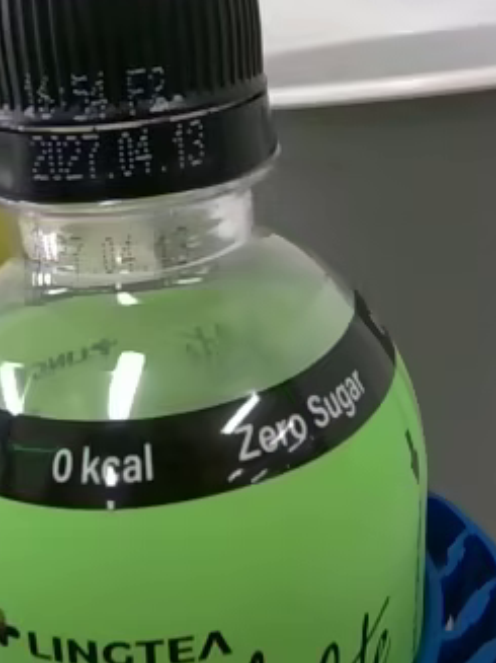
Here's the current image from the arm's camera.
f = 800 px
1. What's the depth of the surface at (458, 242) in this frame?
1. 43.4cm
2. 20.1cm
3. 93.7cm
2
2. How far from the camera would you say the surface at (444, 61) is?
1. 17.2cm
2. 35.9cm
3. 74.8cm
2
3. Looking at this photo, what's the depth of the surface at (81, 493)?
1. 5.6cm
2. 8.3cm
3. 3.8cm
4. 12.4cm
2
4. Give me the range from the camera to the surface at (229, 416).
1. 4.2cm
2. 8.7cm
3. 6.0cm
2
